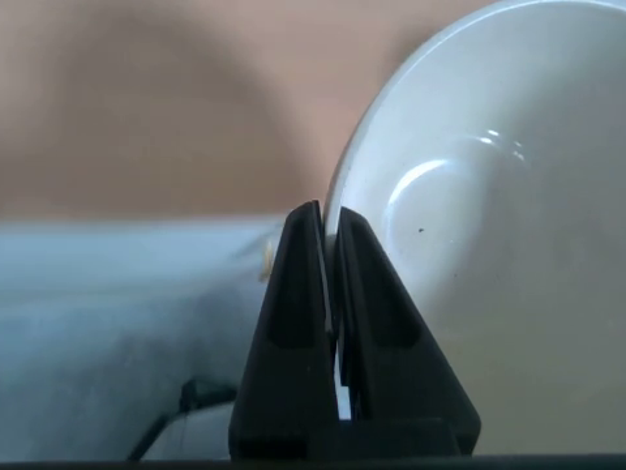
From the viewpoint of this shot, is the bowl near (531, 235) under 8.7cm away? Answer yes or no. no
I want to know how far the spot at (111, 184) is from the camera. It's roughly 18cm from the lens.
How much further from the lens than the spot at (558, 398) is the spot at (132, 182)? My estimate is 3cm.
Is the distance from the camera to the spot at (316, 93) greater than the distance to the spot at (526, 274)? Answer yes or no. yes
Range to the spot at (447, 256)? 18cm, roughly.
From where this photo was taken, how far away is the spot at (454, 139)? Around 16cm.
